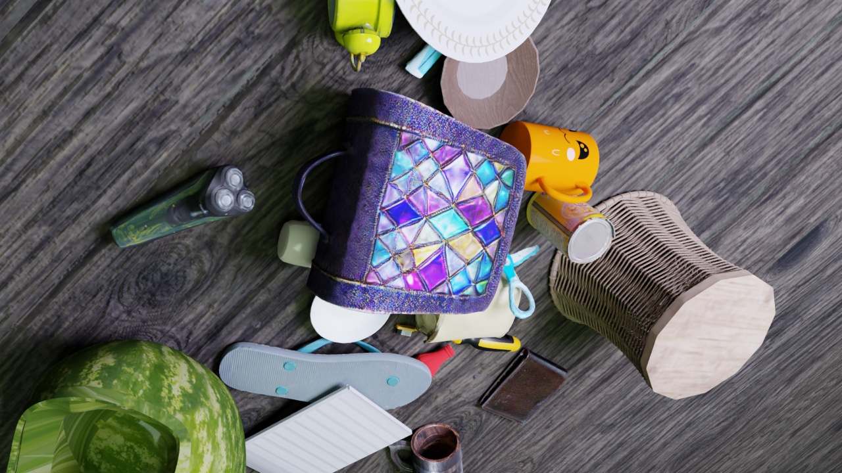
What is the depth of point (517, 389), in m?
0.93
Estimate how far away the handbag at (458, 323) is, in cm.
78.5
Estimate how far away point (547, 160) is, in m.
0.66
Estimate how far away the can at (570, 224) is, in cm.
75.7
